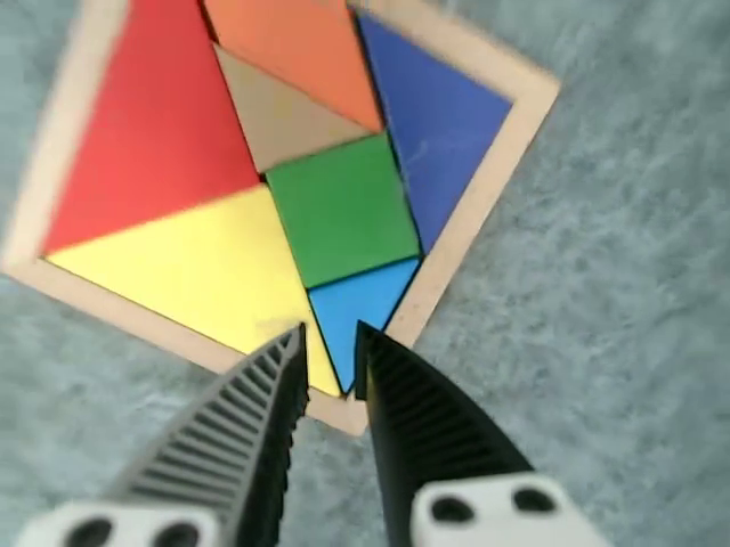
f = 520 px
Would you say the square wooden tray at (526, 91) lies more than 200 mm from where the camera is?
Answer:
No
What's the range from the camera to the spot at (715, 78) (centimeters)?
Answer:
Around 14.1 cm
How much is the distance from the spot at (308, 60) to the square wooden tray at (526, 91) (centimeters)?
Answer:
Around 5.7 cm
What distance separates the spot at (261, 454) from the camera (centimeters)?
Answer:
Around 8.6 cm
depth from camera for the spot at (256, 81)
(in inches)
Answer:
Around 5.4 in
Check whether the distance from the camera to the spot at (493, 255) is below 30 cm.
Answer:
Yes
